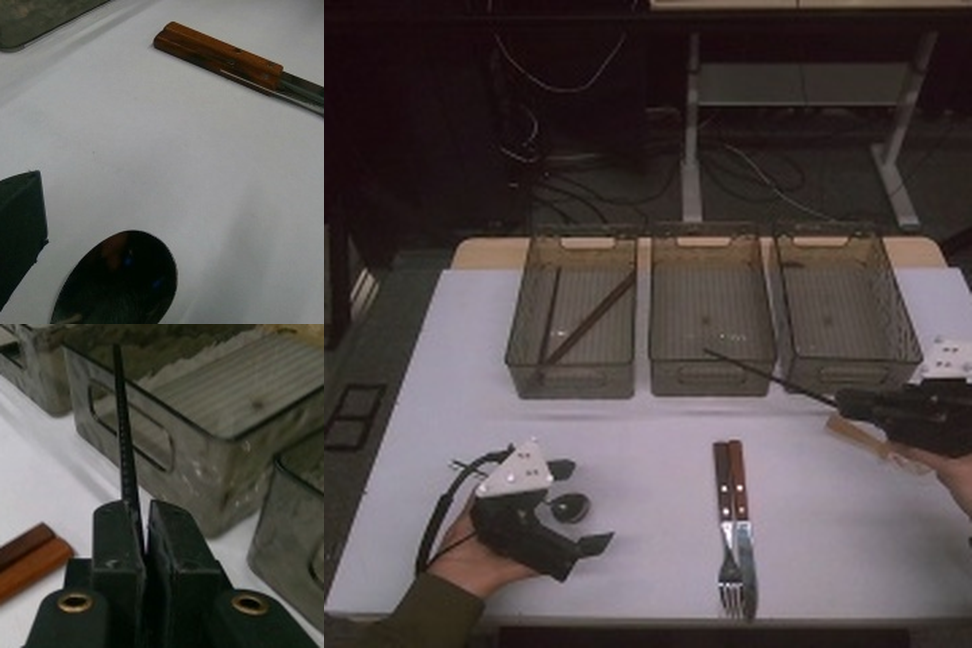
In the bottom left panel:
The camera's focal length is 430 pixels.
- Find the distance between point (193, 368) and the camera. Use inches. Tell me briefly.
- The depth of point (193, 368) is 15.7 inches.
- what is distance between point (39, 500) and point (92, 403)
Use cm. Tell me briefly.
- distance from point (39, 500) to point (92, 403) is roughly 7.5 centimeters
